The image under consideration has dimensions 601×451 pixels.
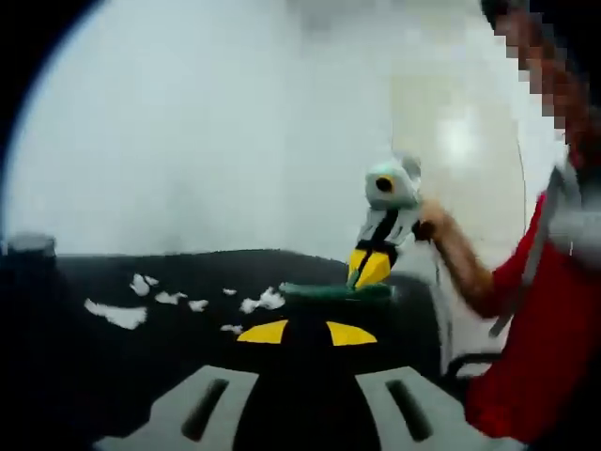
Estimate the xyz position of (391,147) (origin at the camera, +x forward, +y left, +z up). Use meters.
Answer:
(0.699, -0.338, 0.337)

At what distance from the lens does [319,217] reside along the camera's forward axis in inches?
34.32

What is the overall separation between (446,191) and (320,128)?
24.91 inches

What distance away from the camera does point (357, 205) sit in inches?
30.87

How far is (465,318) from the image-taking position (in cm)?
52.1

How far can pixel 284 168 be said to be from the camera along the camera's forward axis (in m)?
0.95

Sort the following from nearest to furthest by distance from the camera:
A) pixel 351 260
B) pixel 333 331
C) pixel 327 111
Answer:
pixel 333 331 < pixel 351 260 < pixel 327 111

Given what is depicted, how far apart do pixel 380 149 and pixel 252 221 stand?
2.035ft

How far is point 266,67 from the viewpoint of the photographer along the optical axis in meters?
0.70

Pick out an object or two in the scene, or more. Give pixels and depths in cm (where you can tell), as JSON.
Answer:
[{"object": "broom", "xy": [332, 290], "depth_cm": 23.4}, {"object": "cup", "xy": [27, 247]}, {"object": "red sleeve", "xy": [512, 278]}, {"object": "black table", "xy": [188, 272], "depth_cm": 37.6}]

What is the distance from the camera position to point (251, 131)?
2.415ft

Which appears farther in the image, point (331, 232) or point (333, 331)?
point (331, 232)

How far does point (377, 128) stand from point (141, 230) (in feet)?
3.10

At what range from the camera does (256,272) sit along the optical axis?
0.48 meters

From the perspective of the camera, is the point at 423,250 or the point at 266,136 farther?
the point at 266,136

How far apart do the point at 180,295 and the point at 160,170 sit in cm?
42.1

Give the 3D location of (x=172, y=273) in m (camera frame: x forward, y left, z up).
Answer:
(0.345, 0.286, -0.091)

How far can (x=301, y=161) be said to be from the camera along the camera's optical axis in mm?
923
